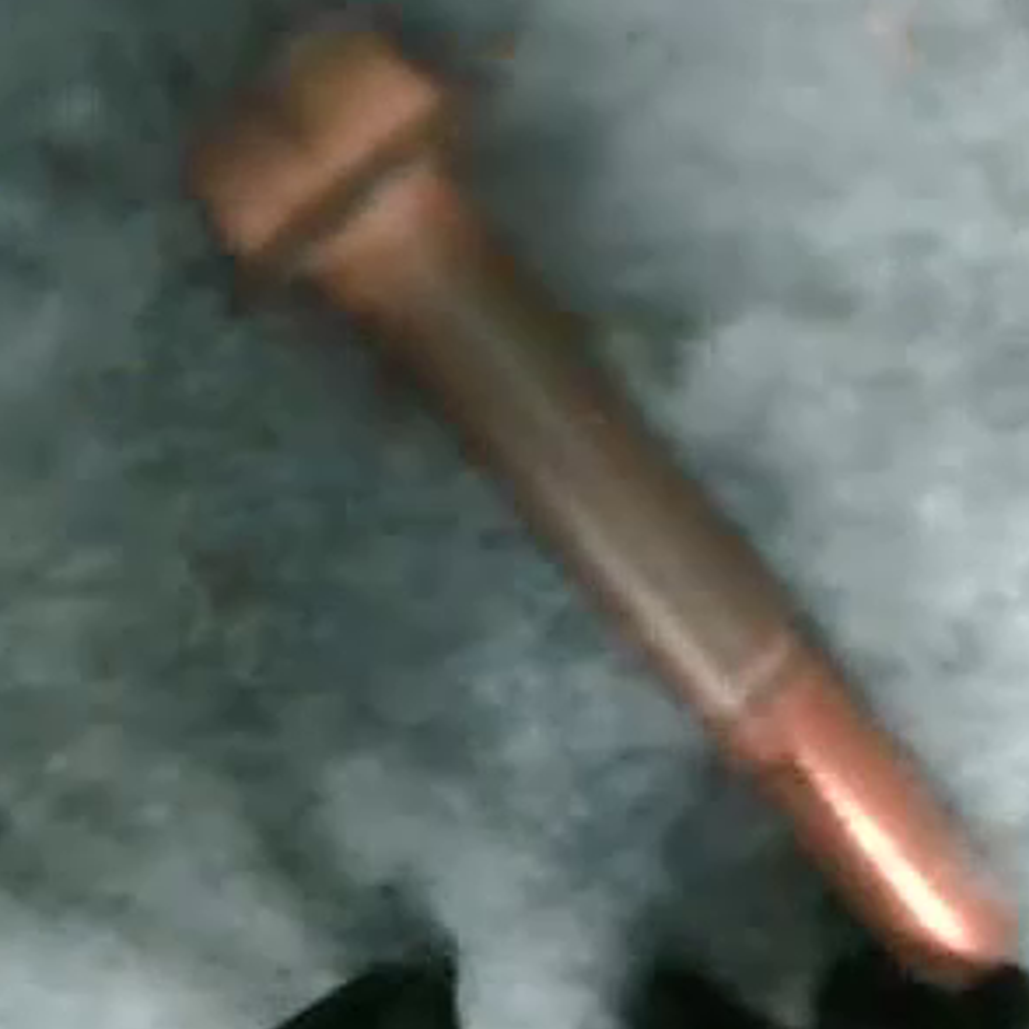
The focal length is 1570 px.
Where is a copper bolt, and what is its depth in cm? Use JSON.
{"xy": [327, 187], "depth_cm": 8.2}
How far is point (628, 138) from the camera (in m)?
0.09
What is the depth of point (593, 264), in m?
0.09
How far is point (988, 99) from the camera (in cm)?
9.0
